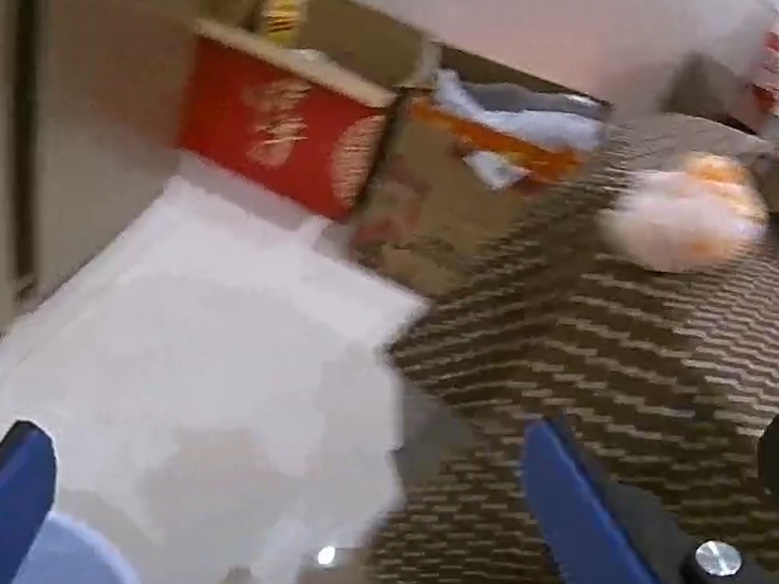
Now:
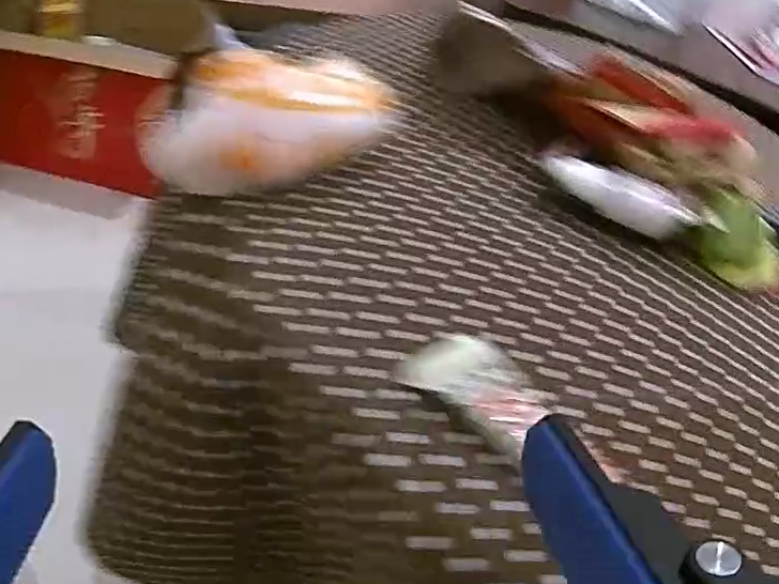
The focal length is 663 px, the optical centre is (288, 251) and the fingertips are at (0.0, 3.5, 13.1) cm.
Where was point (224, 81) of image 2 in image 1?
[711, 183]
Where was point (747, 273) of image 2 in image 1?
out of view
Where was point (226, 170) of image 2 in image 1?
[691, 254]
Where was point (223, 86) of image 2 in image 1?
[720, 186]
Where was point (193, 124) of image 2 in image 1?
[661, 208]
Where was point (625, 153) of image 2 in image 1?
out of view
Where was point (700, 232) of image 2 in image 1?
out of view
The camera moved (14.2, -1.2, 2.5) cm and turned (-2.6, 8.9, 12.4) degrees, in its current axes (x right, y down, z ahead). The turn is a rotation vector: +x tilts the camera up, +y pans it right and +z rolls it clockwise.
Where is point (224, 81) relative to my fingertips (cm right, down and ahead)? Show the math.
Same point in image 1: (711, 183)
Lens distortion: too large to triangulate
Depth by eye ≈ 21.8 cm
Right of the camera = (x - centre x) × depth / focal length = (224 - 288) × 21.8 / 663 = -2.1 cm
Down from the camera = (y - centre y) × depth / focal length = (81 - 251) × 21.8 / 663 = -5.6 cm
Offset = (right, down, depth) - fingertips = (-2.1, -5.6, 21.8) - (0.0, 3.5, 13.1) = (-2.1, -9.1, 8.7) cm
Is that point where the fingertips would close? no
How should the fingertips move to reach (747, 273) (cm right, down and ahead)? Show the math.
Same point in image 1: out of view, so can't triangulate
Depth by eye ≈ 27.1 cm
Right of the camera ≈ 22.7 cm
Down from the camera ≈ 1.1 cm
Offset = (right, down, depth) - fingertips = (22.7, 1.1, 27.1) - (0.0, 3.5, 13.1) = (22.7, -2.4, 14.0) cm
Is that point where the fingertips would close? no
